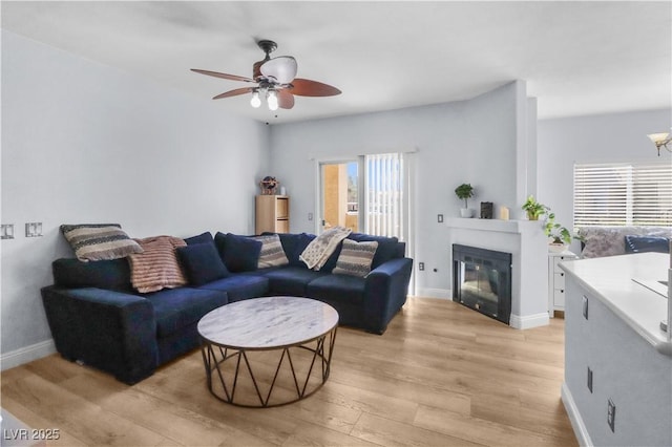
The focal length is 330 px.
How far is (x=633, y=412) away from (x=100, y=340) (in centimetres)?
308

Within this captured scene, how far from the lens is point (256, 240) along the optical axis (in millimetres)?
4273

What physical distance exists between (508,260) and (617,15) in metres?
2.28

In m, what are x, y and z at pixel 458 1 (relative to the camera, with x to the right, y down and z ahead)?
(0.81, -1.47, 2.16)

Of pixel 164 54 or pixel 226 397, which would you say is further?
pixel 164 54

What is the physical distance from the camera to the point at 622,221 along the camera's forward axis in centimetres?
483

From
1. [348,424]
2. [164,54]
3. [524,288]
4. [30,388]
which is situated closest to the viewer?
[348,424]

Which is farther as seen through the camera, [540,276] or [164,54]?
[540,276]

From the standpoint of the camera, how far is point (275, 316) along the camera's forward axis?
2.42 metres

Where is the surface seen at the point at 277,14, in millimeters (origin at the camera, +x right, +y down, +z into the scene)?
(-409, -1470, 2293)

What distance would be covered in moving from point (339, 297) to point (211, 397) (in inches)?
61.7

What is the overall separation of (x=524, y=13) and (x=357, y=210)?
321cm

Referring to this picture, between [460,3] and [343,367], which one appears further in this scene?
[343,367]

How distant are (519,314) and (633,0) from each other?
278 centimetres

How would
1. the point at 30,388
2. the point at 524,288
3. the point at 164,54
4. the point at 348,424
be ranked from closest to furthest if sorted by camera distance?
the point at 348,424 → the point at 30,388 → the point at 164,54 → the point at 524,288

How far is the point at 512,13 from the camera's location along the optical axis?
229 centimetres

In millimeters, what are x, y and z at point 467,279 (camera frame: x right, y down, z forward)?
(1697, 723, 4207)

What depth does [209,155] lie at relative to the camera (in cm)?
443

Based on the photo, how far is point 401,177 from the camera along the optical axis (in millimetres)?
4723

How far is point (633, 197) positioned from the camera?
476 cm

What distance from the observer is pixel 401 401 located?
214 cm

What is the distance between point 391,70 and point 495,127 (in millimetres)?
1514

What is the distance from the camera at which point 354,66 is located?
3.19 meters
